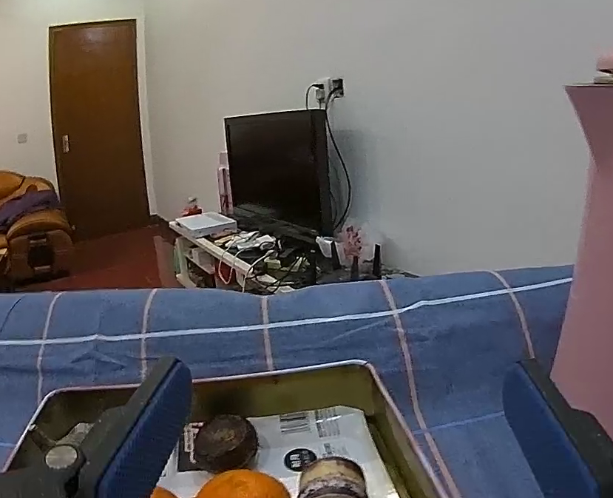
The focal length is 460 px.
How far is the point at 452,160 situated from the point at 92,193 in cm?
380.3

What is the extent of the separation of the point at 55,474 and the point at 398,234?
147.3 centimetres

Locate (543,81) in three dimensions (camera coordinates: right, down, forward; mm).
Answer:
(562, -403, 932)

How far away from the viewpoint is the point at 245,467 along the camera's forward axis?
237 millimetres

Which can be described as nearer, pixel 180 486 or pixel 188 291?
pixel 180 486

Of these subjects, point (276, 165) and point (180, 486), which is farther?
point (276, 165)

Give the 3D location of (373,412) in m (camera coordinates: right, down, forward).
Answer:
(0.040, 0.101, 0.267)

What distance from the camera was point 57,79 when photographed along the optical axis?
363.9 centimetres

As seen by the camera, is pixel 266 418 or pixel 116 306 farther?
pixel 116 306

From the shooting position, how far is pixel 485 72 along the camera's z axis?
107.2 centimetres

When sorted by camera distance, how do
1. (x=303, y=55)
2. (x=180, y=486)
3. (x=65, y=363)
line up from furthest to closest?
(x=303, y=55) → (x=65, y=363) → (x=180, y=486)

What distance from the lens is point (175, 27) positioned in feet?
10.31

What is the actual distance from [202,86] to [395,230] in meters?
1.91

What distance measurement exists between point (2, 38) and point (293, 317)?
455.6 cm

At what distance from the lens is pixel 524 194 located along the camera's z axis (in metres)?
1.06

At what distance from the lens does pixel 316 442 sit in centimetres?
25.6

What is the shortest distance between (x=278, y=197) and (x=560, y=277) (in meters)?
1.58

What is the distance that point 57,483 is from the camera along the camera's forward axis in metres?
0.07

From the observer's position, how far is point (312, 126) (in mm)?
1546

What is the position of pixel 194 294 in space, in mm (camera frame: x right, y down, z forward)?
(-85, 34, 339)

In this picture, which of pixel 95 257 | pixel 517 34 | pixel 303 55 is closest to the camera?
pixel 517 34

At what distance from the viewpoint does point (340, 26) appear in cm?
153.4

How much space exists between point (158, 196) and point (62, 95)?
1.41 metres
